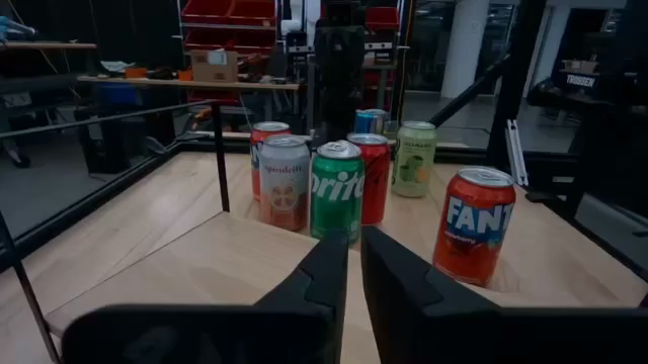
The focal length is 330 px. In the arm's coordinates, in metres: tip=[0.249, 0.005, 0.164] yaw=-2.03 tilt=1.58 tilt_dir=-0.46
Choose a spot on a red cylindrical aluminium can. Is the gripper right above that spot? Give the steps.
Red cylindrical aluminium can: at (480, 197)
Spot straight below the gripper: below the image
Gap right in the image ≈ 0.144 m
Gap up in the image ≈ 0.205 m
Image right, in the arm's axes = (cos(yaw), sin(yaw)) = (cos(-2.03), sin(-2.03)) = (-0.443, -0.896)
Image up, in the arm's axes = (-sin(yaw), cos(yaw)) = (0.896, -0.443)
Move = gap right × image right + gap up × image up = 0.144 × (-0.443, -0.896) + 0.205 × (0.896, -0.443) = (0.120, -0.220) m
Goal = tip + move = (0.249, 0.005) + (0.120, -0.220) = (0.369, -0.215) m
Distance to move = √(0.120² + (-0.220)²) = 0.251 m
Lined up (within 0.02 m)? 0.251 ≥ 0.02, so no
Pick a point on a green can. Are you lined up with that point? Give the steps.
Green can: at (338, 166)
Spot straight below the gripper: below the image
Gap right in the image ≈ 0.004 m
Gap up in the image ≈ 0.261 m
Image right, in the arm's axes = (cos(yaw), sin(yaw)) = (cos(-2.03), sin(-2.03)) = (-0.443, -0.896)
Image up, in the arm's axes = (-sin(yaw), cos(yaw)) = (0.896, -0.443)
Move = gap right × image right + gap up × image up = 0.004 × (-0.443, -0.896) + 0.261 × (0.896, -0.443) = (0.232, -0.119) m
Goal = tip + move = (0.249, 0.005) + (0.232, -0.119) = (0.481, -0.114) m
Distance to move = √(0.232² + (-0.119)²) = 0.261 m
Lined up (within 0.02 m)? 0.261 ≥ 0.02, so no
